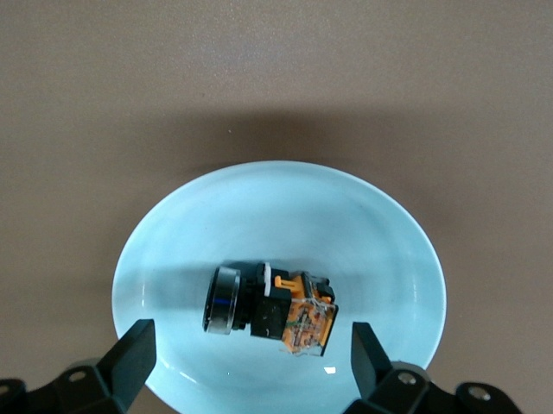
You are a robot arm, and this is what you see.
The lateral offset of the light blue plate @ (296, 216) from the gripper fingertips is 0.021 m to the right.
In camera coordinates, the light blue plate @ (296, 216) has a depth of 0.184 m.
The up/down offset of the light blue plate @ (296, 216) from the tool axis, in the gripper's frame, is 0.053 m up.
